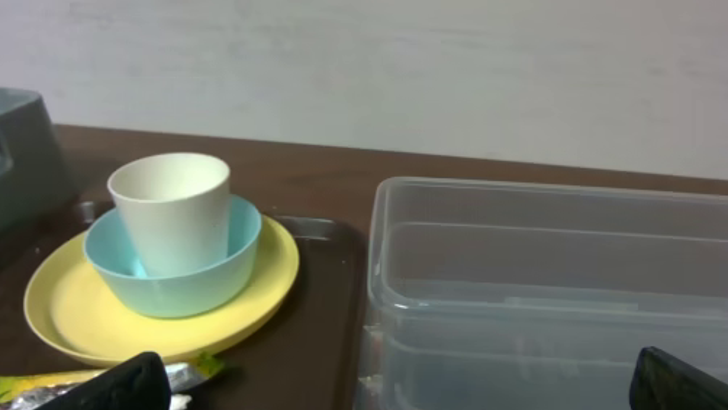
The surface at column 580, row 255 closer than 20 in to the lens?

Yes.

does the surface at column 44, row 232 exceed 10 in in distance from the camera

Yes.

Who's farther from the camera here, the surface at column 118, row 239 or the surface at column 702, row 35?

The surface at column 702, row 35.

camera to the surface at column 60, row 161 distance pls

18.4 in.

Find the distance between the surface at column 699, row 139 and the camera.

21.4 in.

